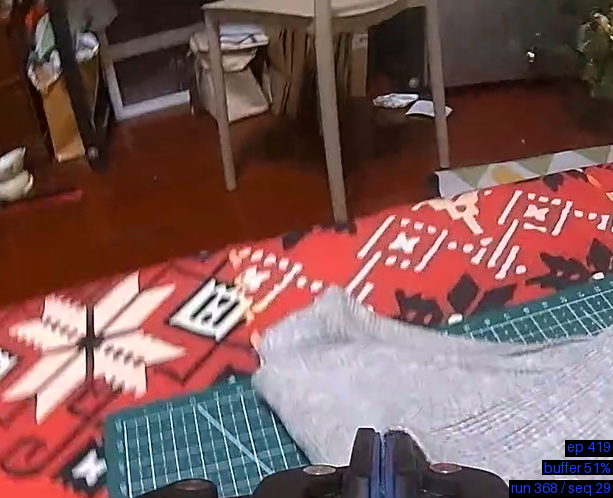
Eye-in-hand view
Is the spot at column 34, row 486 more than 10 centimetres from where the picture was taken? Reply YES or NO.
YES.
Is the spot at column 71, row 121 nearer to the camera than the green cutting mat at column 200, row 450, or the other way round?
The green cutting mat at column 200, row 450.
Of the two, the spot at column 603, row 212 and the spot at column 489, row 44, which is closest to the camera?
The spot at column 603, row 212.
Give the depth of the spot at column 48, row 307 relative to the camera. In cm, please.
28.7 centimetres.
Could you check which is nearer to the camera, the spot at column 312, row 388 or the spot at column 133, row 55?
The spot at column 312, row 388.
